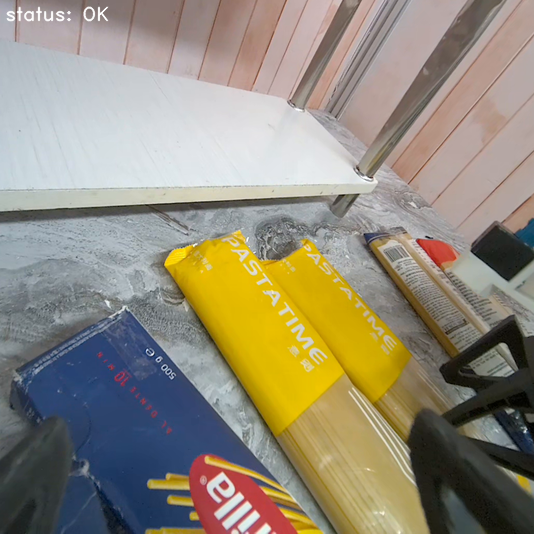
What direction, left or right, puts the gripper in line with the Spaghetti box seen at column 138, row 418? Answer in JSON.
{"answer": "left"}

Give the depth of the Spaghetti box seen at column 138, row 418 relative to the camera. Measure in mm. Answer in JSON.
{"answer_mm": 177}

